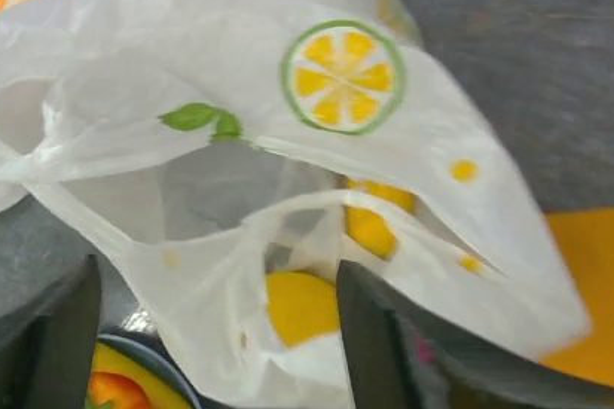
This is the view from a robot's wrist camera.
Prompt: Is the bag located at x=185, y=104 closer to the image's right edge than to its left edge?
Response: no

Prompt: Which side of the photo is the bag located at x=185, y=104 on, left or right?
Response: left

